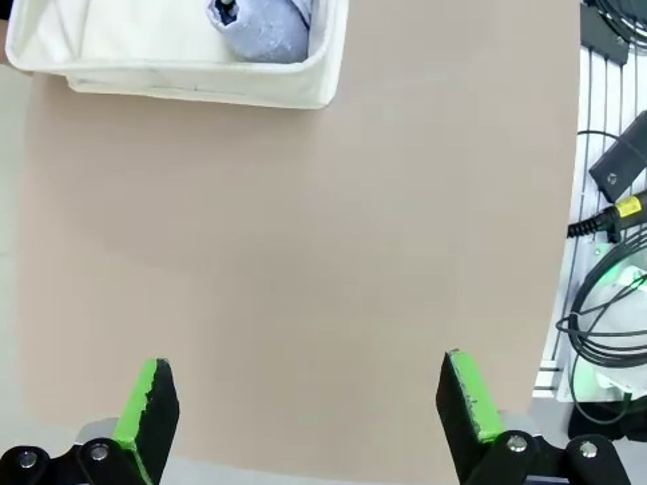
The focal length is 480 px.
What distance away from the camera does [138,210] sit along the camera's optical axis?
0.46m

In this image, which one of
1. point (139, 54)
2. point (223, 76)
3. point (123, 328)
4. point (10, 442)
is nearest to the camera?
point (223, 76)

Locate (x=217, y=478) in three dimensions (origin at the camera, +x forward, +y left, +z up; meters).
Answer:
(1.429, 0.339, -0.776)

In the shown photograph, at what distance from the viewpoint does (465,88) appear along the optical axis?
17.94 inches

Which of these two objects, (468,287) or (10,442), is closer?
(468,287)

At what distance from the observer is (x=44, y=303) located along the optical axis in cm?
47.2

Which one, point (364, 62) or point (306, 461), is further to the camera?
point (306, 461)

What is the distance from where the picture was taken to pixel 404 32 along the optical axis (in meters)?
0.45

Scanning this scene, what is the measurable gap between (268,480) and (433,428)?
1.13m

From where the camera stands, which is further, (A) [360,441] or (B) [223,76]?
(A) [360,441]

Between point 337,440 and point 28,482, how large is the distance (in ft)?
1.48

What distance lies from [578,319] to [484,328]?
0.19 metres

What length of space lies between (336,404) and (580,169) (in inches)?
18.06

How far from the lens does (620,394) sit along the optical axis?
61.6cm

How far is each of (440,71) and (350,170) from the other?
0.446ft

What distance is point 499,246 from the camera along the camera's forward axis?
47.4 cm

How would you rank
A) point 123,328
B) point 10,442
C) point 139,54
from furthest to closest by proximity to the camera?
point 10,442 → point 123,328 → point 139,54

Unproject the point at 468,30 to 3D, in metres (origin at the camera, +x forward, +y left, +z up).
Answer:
(0.449, -0.151, 0.216)

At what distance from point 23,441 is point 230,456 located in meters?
1.42

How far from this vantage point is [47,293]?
471 millimetres

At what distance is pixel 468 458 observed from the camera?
0.351 feet

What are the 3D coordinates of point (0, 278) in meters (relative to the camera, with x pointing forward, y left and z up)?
(1.347, 1.061, -0.122)

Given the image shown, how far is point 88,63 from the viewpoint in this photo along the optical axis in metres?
0.33
